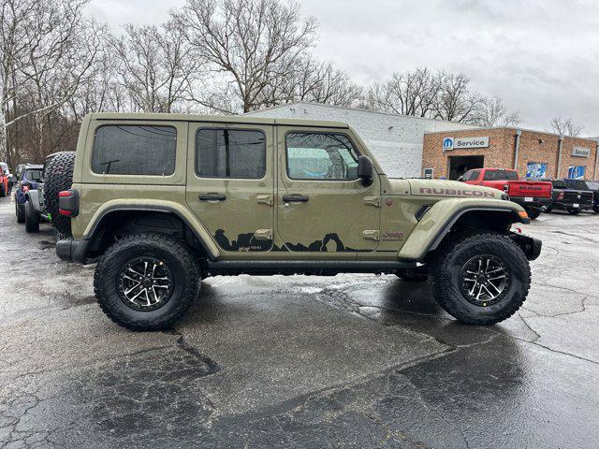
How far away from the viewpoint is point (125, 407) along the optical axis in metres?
2.75

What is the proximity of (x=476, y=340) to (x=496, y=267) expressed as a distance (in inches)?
33.3

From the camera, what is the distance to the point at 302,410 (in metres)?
2.75

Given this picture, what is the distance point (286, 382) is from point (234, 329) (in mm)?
1187

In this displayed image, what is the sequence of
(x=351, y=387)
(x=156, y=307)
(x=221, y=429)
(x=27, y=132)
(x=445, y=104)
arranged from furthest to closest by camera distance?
(x=445, y=104) → (x=27, y=132) → (x=156, y=307) → (x=351, y=387) → (x=221, y=429)

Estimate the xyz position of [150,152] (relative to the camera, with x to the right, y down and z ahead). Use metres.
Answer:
(-1.45, -0.70, 4.08)

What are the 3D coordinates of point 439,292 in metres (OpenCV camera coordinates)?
(1.43, 0.70, 4.32)

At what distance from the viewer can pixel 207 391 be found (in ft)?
9.73

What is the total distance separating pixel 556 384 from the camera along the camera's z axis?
3156mm

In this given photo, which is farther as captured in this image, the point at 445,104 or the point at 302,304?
the point at 445,104

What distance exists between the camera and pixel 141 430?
8.24 feet

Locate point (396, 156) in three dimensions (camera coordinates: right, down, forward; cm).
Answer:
(661, -463, 2877)

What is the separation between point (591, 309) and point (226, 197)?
4.54 meters

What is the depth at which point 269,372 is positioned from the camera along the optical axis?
326 centimetres

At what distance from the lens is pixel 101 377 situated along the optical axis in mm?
3148

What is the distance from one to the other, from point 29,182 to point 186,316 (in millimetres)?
8377

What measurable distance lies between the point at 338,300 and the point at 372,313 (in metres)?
0.61

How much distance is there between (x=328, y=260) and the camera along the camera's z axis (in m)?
4.29

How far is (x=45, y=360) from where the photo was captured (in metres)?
3.42

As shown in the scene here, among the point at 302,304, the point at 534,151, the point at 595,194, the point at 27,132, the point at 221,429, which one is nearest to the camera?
the point at 221,429

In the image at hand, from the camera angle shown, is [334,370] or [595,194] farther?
[595,194]

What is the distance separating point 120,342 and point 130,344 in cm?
11

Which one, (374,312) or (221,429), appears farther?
(374,312)
